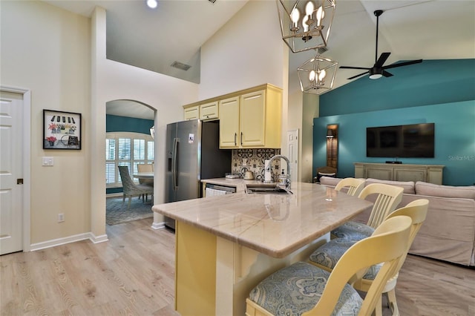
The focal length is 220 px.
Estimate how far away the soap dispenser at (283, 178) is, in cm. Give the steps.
Opposite edges: (283, 168), (282, 185)
Physical size ~ 16.6 cm
Apparent size = sqrt((283 - 282)**2 + (185 - 168)**2) = 17 px
Depth = focal length * physical size / apparent size = 220 * 16.6 / 17 = 214.8 cm
